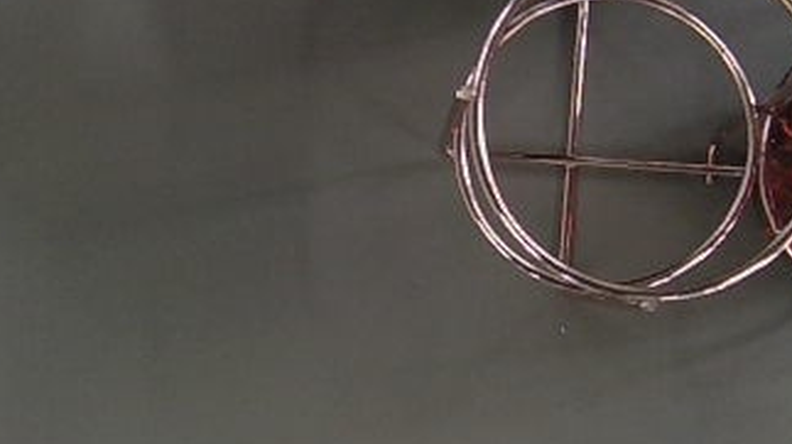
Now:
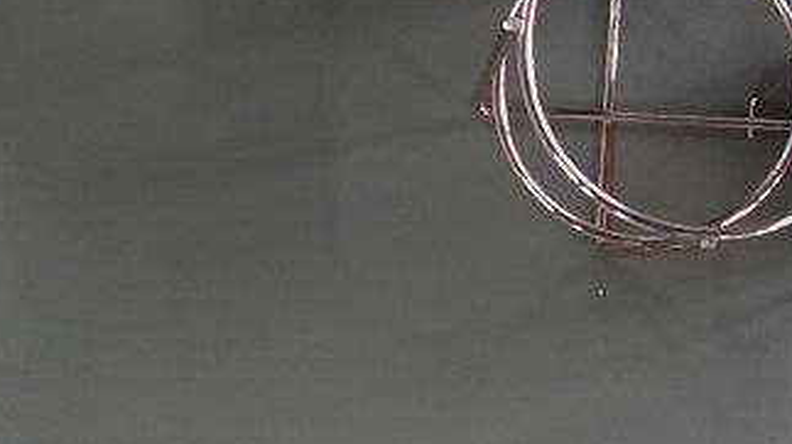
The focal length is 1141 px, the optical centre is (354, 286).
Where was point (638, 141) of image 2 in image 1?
[602, 182]
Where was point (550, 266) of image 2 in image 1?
[513, 304]
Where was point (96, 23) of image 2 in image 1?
[78, 64]
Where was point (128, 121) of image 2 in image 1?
[108, 159]
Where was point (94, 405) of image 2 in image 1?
[72, 433]
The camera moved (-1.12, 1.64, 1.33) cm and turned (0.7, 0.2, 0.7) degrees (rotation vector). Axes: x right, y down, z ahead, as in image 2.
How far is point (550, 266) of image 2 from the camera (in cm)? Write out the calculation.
Match in image 1: (513, 304)
Lens distortion: small
Without the rotation = (513, 304) rotated by (-0.7, -0.2, -0.7) degrees = (509, 316)
Shift in y = 316 - 266 = 50 px
Pixels from centre = 316 - 286 = 30 px
Depth = (focal length * move down - pixels from centre * move ahead) / shift = (1141 * 1.64 - 30 * 1.33) / 50 = (1871.24 - 39.9) / 50 = 1831.34 / 50 = 36.6 cm
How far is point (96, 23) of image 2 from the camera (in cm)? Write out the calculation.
Match in image 1: (78, 64)
Lens distortion: small
Without the rotation = (78, 64) rotated by (-0.7, -0.2, -0.7) degrees = (72, 82)
Shift in y = 82 - 23 = 59 px
Pixels from centre = 82 - 286 = -204 px
Depth = (focal length * move down - pixels from centre * move ahead) / shift = (1141 * 1.64 - (-204) * 1.33) / 59 = (1871.24 - (-271.32)) / 59 = 2142.56 / 59 = 36.3 cm
